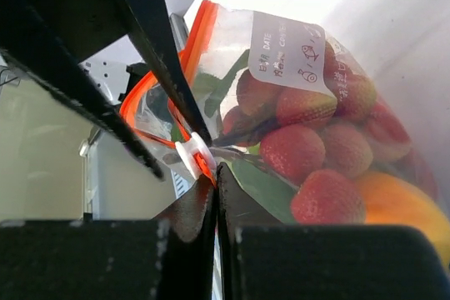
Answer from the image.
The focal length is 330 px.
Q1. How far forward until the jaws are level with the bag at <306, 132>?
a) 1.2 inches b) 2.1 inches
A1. b)

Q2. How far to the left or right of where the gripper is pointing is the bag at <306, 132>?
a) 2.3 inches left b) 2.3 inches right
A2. b)

